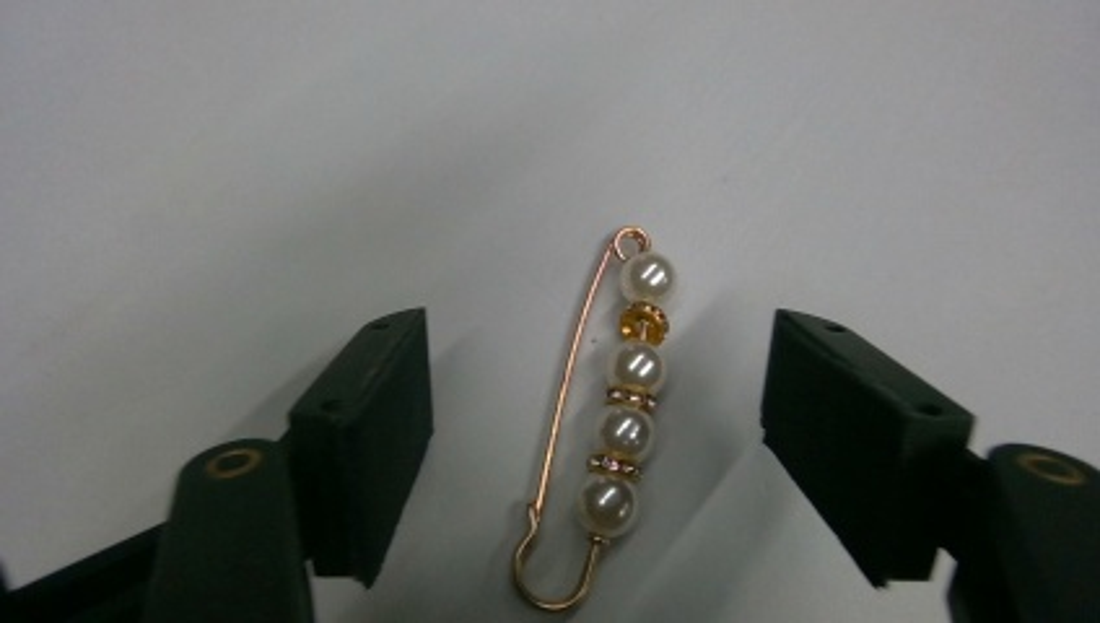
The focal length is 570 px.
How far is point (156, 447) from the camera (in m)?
0.108
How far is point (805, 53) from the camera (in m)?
0.153
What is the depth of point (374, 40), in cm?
14.1
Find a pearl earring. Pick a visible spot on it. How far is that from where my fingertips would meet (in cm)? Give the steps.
Where the fingertips would meet: at (598, 349), depth ≈ 11.4 cm
Pearl earring: at (647, 279), depth ≈ 12.0 cm
Ahead = object depth − fingertip depth = 12.0 − 11.4 = 0.6 cm
Right of the fingertips ≈ 1.1 cm
Down from the fingertips ≈ -1.4 cm
Straight-line distance = √(ahead² + right² + down²) = √(0.6² + 1.1² + (-1.4)²) = 1.9 cm
